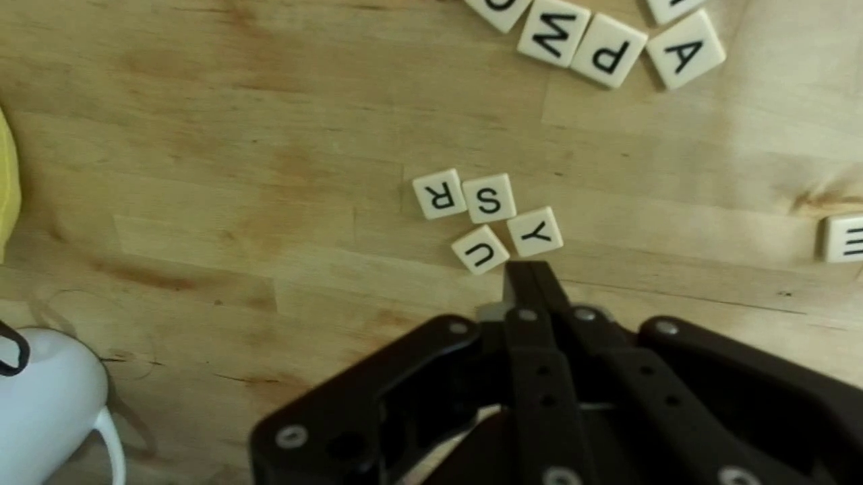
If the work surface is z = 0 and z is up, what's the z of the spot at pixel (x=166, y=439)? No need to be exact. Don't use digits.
zero centimetres
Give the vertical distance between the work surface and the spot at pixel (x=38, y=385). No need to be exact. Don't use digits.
three centimetres
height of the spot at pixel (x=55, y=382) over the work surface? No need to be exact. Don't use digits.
three centimetres
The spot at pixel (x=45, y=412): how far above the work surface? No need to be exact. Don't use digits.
four centimetres
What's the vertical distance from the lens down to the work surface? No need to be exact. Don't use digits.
nineteen centimetres
